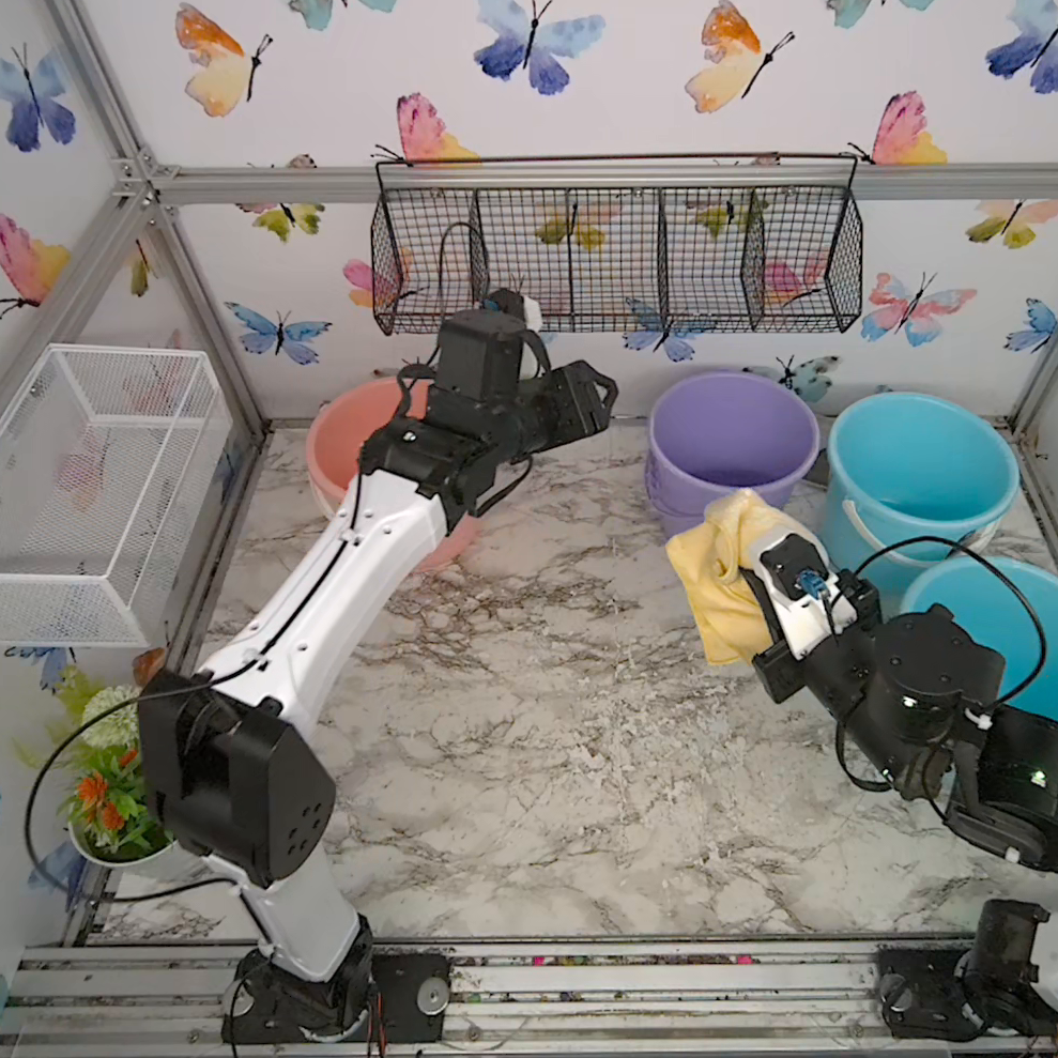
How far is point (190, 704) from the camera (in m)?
0.450
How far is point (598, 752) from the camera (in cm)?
91.0
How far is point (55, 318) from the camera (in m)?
0.785
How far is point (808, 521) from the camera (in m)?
1.113
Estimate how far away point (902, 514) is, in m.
0.897
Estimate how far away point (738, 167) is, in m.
0.959
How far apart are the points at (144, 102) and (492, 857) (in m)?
0.907
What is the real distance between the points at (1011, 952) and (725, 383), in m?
0.672
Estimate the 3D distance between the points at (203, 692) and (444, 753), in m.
0.486
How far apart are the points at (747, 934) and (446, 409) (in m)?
0.597
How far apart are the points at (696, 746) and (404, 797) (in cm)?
32.9
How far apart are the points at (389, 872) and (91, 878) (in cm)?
34.0
